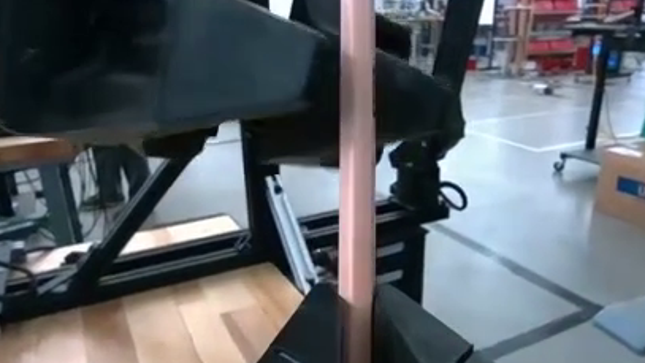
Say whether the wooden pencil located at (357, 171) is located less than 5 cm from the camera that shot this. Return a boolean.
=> False
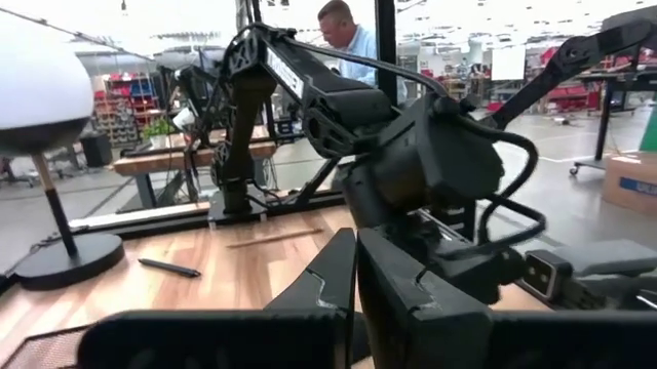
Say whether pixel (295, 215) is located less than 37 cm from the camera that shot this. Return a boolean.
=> False
